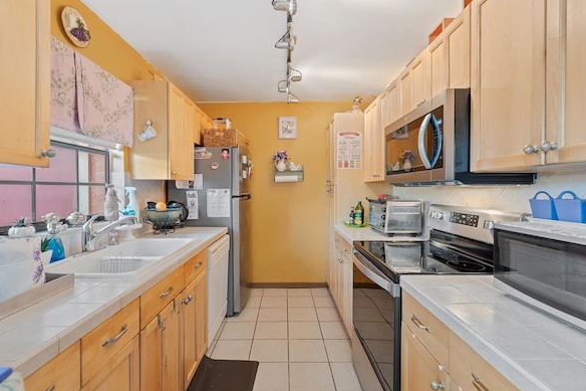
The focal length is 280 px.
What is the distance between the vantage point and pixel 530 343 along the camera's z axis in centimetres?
72

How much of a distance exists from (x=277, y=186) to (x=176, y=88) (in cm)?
175

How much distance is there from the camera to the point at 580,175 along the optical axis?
3.76 ft

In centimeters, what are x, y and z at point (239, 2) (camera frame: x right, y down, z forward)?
(-34, -121, 178)

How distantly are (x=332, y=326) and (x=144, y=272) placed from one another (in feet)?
6.56

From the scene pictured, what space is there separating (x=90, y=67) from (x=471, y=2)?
2.15m

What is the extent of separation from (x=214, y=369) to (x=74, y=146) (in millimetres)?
1840

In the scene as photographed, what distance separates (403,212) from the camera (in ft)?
7.55

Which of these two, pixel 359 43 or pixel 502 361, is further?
pixel 359 43

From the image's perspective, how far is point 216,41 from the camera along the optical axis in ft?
7.33

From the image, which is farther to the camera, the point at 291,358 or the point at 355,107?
the point at 355,107

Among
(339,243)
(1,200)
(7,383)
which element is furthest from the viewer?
(339,243)

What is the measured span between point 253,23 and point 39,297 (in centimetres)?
198

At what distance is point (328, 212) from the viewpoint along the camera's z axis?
3502 mm

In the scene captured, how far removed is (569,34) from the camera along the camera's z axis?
2.93 ft

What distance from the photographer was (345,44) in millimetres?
2307

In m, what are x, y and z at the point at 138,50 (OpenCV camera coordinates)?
(-1.30, -1.22, 2.35)

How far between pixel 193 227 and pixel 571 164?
2708 millimetres

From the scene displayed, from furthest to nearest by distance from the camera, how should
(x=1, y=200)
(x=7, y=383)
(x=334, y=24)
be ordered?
(x=334, y=24) > (x=1, y=200) > (x=7, y=383)

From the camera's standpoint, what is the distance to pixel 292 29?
1.91 meters

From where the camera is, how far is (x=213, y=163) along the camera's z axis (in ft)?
9.37

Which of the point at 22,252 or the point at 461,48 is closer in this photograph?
the point at 22,252

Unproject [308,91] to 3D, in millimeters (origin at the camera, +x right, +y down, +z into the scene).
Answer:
(181, -1234, 3378)
